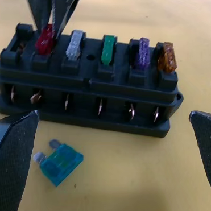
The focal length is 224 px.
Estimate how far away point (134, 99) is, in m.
0.114
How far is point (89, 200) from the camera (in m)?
0.103
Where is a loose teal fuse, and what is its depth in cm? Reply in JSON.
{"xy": [58, 164], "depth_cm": 10.8}
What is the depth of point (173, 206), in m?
0.104
